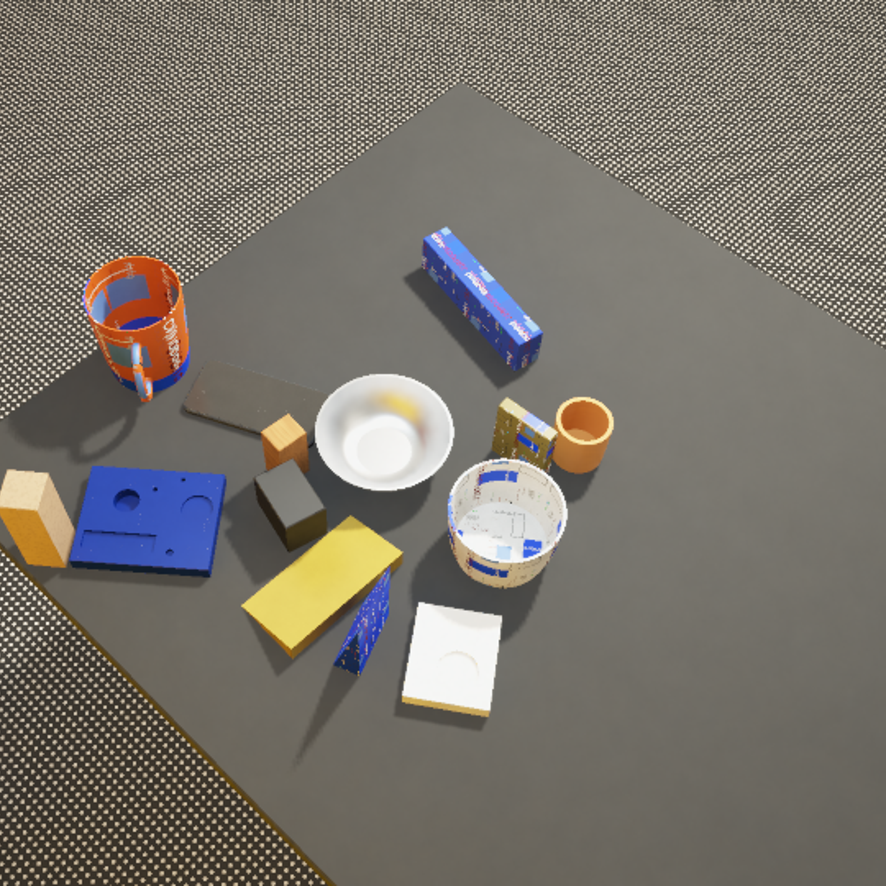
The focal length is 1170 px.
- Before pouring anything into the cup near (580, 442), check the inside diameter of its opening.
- 5 centimetres
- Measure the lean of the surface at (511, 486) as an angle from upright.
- 8°
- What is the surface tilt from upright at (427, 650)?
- 90°
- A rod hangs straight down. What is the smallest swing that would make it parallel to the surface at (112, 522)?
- 88°
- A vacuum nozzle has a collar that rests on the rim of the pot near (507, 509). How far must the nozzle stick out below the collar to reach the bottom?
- 7 centimetres
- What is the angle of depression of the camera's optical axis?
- 58°
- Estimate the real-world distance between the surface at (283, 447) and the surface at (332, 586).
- 14 centimetres
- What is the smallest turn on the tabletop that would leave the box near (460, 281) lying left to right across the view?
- 55°
